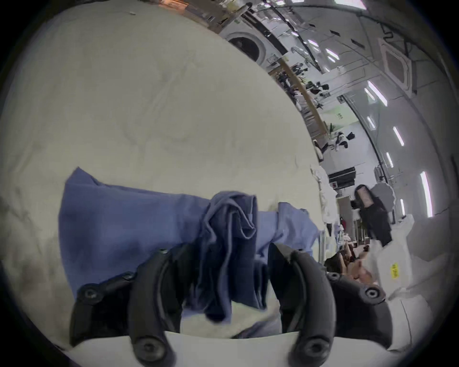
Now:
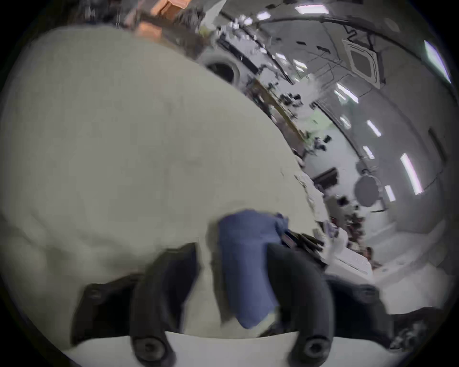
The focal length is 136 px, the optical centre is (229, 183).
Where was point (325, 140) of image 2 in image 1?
[348, 137]
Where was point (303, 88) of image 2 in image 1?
[332, 78]
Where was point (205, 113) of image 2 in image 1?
[212, 85]
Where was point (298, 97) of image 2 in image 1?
[326, 87]
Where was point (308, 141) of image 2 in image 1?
[330, 135]
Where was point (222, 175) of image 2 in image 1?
[216, 159]
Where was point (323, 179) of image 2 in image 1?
[340, 177]
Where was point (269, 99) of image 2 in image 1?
[296, 83]
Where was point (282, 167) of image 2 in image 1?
[298, 157]
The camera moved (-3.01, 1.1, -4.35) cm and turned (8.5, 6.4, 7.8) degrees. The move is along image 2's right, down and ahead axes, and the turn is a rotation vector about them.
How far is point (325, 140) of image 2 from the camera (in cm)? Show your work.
Same point in image 1: (348, 137)
Lens distortion: too large to triangulate
Depth by eye ≈ 340.0 cm
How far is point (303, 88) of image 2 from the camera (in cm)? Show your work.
Same point in image 1: (332, 78)
Lens distortion: too large to triangulate
Depth by eye ≈ 482.7 cm
